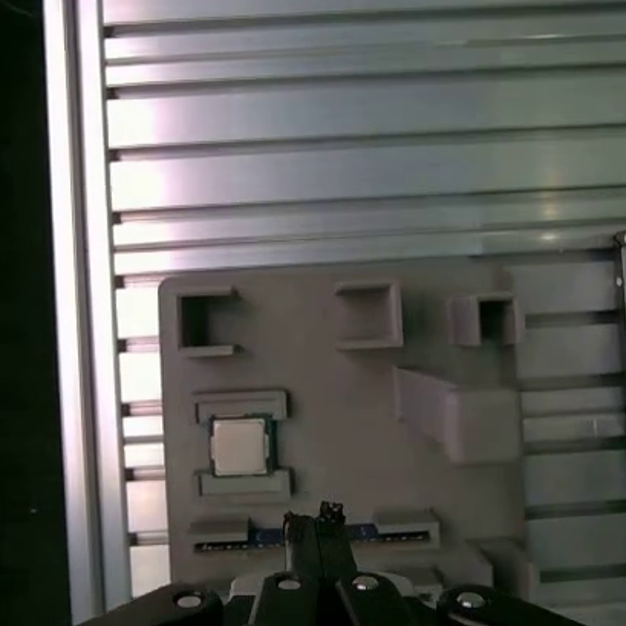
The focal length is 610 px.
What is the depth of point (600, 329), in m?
0.381
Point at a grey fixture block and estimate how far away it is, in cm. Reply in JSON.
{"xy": [482, 317], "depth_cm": 36.9}
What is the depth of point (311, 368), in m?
0.372
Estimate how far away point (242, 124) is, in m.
0.383
